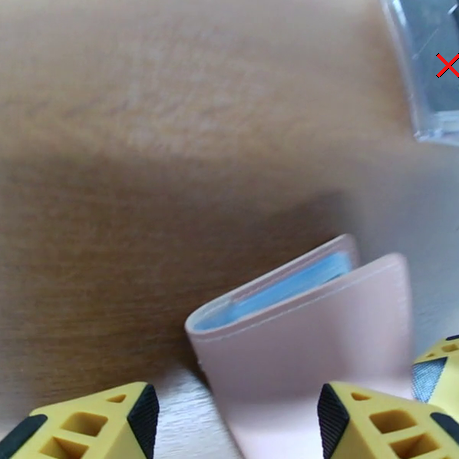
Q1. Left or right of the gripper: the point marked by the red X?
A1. Right

